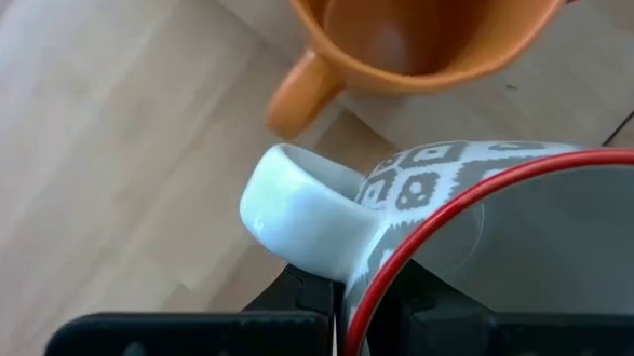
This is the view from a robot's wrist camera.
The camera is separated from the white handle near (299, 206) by seven centimetres.
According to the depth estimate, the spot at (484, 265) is thirteen centimetres from the camera.
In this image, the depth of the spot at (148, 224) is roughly twenty-six centimetres.
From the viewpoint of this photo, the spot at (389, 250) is six centimetres away.
